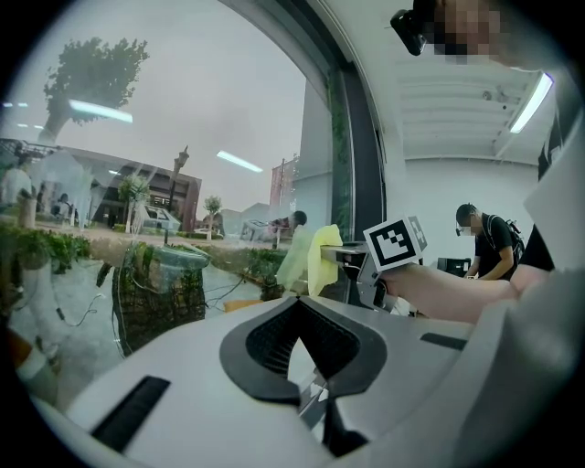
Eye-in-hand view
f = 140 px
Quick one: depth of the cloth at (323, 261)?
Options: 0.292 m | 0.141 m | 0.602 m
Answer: 0.292 m
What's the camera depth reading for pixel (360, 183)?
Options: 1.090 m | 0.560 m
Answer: 0.560 m
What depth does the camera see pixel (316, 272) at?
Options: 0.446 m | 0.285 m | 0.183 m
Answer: 0.285 m
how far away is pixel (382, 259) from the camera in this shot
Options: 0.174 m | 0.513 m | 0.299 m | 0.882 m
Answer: 0.174 m
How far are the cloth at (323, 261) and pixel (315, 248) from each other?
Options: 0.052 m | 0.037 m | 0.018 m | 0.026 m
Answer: 0.037 m
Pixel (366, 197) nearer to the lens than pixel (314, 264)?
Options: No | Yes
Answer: No
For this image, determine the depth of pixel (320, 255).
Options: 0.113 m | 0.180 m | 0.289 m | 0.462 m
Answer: 0.289 m
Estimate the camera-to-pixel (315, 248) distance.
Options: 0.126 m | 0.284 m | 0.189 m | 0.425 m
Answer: 0.284 m
